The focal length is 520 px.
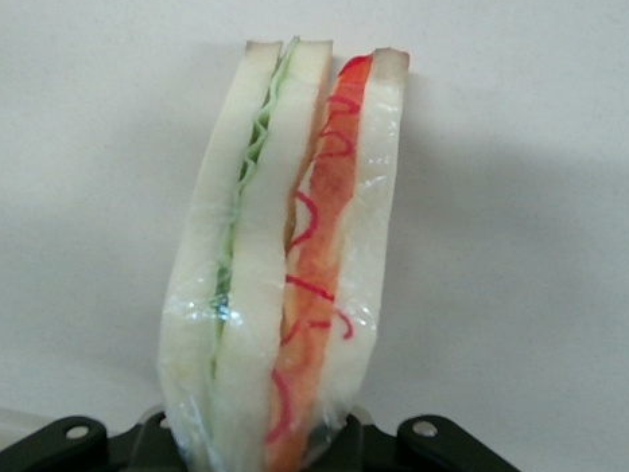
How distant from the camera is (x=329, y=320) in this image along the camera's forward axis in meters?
0.121

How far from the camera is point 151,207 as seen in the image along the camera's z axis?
0.665ft

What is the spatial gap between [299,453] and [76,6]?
6.45 inches

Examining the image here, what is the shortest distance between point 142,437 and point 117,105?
0.410 feet

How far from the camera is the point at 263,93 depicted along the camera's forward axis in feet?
0.496

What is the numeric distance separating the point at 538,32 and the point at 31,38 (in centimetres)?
17.8

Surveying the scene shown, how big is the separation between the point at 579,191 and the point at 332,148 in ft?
0.356

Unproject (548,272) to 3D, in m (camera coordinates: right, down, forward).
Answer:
(0.091, 0.014, 0.206)

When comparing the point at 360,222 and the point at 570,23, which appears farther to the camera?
the point at 570,23

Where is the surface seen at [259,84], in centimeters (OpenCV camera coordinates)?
(-1.7, -4.6, 15.4)

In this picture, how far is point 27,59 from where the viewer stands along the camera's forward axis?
0.185m

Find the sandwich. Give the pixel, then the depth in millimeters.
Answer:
(287, 274), 124 millimeters

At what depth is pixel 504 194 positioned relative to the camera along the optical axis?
0.196 metres

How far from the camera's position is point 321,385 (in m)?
0.117

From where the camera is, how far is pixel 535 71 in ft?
0.590

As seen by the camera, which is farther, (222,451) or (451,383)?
(451,383)

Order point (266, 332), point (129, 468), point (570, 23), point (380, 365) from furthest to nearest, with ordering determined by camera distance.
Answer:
point (380, 365), point (570, 23), point (266, 332), point (129, 468)

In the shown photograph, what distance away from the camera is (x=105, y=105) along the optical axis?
19.0cm
